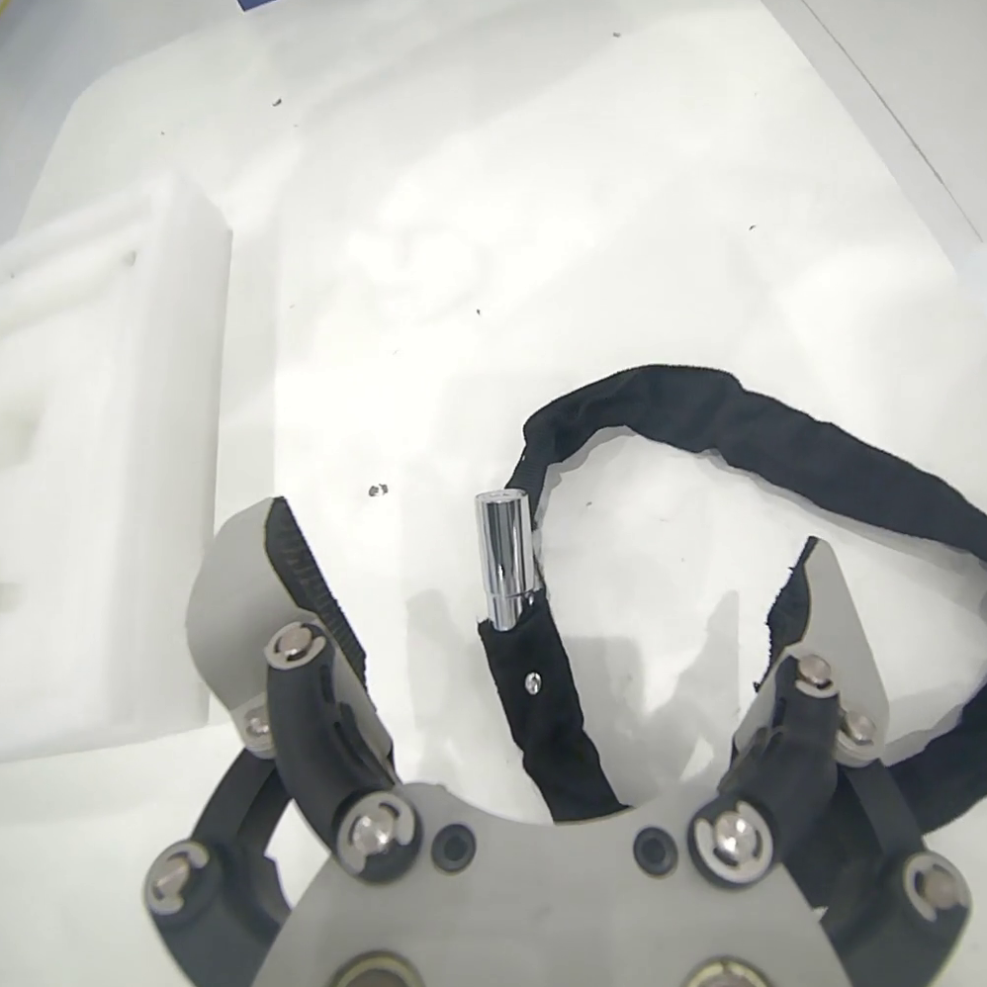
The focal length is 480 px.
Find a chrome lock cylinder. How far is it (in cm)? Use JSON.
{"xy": [502, 561], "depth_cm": 16.4}
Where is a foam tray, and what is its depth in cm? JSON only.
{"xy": [80, 381], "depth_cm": 21.9}
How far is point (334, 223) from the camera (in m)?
0.271
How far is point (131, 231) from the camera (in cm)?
24.6
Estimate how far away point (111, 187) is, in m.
0.322
